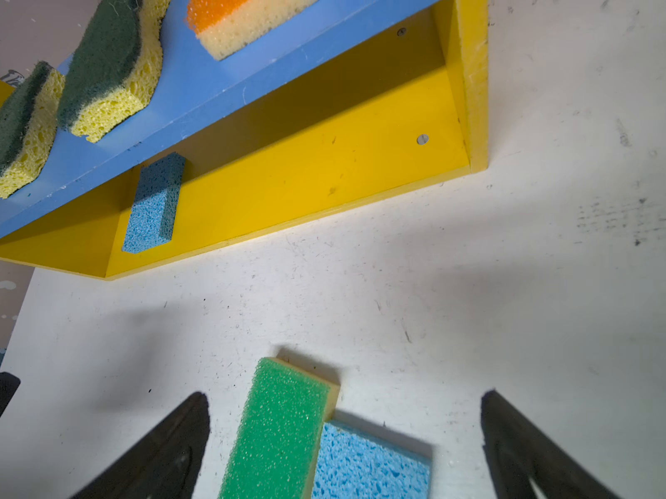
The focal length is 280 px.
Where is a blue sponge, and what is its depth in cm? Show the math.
Position in the image: (364, 466)
Edges: (317, 459), (428, 459)
Size in the image = 428 - 317 = 111 px
Physical size ~ 7.6 cm
Distance from the camera = focal length * physical size / size in the image = 280 * 7.6 / 111 = 19.2 cm
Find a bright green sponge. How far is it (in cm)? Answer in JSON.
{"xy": [289, 406], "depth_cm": 21.3}
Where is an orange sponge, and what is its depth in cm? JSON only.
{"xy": [228, 23], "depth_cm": 13.7}
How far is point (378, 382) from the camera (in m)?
0.209
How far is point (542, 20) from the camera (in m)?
0.234
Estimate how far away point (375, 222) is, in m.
0.249
